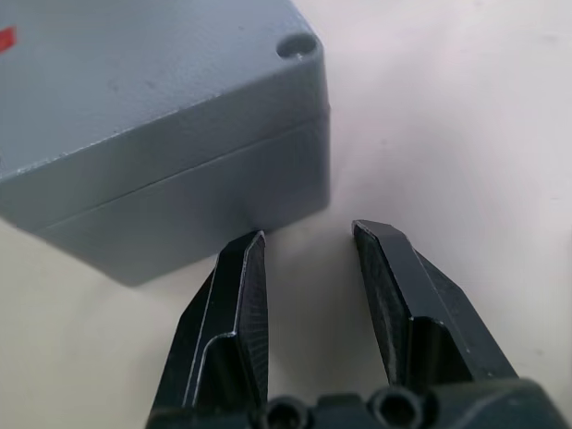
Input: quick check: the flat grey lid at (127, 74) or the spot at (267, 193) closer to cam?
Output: The flat grey lid at (127, 74)
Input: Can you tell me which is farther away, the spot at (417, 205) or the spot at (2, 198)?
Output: The spot at (417, 205)
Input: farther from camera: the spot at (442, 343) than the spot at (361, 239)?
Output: No
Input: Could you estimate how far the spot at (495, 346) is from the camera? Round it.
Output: About 6 cm
